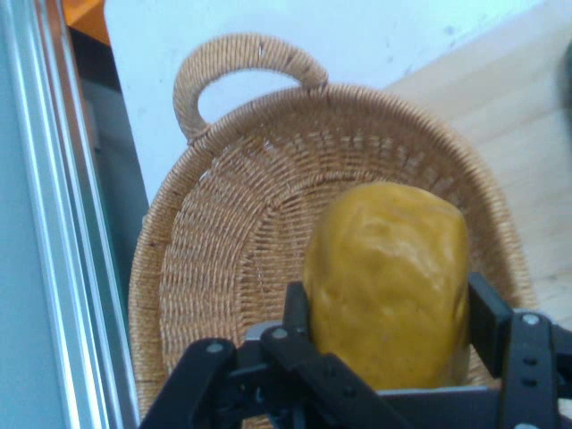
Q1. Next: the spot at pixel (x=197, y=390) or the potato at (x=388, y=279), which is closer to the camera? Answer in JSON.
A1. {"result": "spot at pixel (x=197, y=390)"}

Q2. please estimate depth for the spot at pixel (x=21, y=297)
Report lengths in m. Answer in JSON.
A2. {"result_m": 0.523}

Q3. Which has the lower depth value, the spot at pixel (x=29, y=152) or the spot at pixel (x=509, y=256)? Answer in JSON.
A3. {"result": "spot at pixel (x=509, y=256)"}

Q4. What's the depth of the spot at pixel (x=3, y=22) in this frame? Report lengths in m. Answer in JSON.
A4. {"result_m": 0.601}

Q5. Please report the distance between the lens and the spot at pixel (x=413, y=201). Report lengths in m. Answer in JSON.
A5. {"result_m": 0.169}

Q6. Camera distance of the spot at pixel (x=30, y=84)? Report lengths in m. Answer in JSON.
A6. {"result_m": 0.570}

